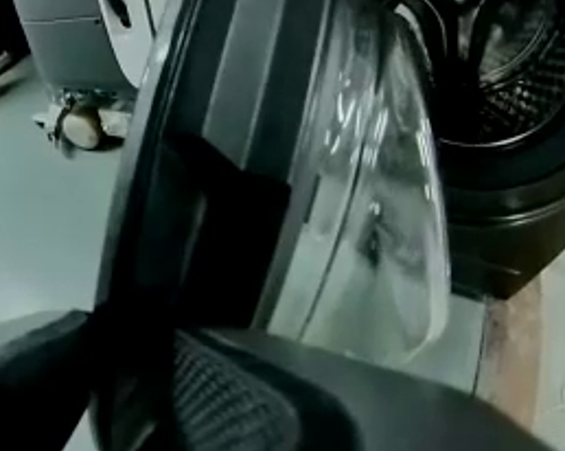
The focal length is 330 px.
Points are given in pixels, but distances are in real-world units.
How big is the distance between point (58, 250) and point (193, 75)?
0.830 m

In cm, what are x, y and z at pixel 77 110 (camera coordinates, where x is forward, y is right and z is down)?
(81.9, -59.6, -34.1)

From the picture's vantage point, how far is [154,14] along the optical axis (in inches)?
22.13

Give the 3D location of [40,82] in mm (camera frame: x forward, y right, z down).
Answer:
(1125, -1061, -646)

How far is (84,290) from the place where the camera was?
671 millimetres

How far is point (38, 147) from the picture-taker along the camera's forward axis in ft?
2.948

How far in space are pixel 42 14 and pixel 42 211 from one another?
55.7 cm

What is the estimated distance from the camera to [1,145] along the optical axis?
2.894 feet

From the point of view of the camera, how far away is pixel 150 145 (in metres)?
0.079

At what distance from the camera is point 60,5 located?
1.739 feet

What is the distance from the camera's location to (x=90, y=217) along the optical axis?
782mm

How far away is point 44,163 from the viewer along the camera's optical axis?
865mm

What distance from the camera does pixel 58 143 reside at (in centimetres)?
87.3

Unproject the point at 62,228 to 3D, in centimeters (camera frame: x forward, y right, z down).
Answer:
(74.8, -56.5, 3.0)
